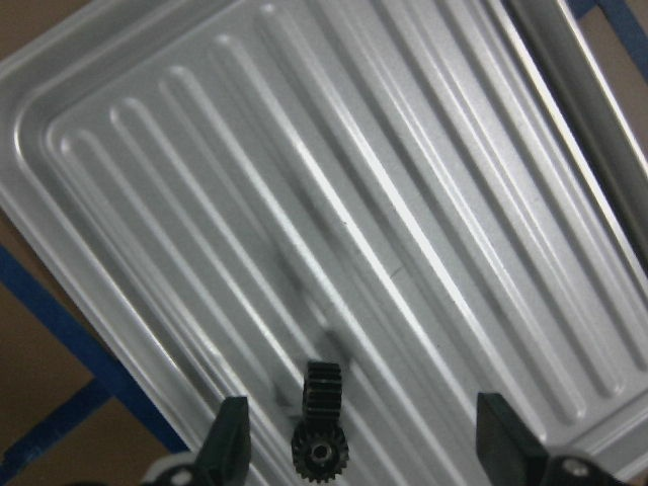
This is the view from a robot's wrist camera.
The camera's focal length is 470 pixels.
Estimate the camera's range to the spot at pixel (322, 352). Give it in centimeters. 18.7cm
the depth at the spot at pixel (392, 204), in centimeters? 18.3cm
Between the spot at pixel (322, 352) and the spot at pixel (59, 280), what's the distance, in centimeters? 9.8cm
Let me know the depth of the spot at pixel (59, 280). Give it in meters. 0.161m
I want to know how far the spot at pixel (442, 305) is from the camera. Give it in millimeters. 190mm
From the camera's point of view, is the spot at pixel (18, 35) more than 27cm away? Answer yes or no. No
